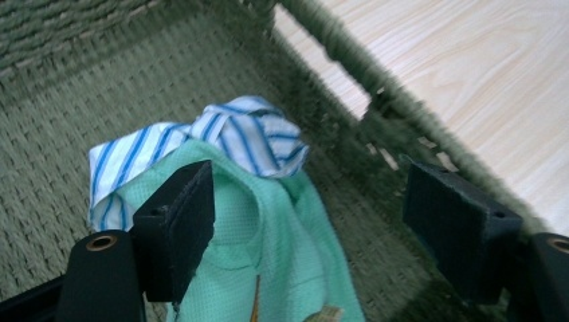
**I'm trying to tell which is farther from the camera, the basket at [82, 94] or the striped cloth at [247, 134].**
basket

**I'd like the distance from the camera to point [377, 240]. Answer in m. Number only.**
0.202

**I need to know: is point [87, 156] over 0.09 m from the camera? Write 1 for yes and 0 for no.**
1

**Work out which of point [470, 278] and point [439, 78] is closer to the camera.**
point [470, 278]

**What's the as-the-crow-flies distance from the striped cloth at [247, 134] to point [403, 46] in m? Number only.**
0.182

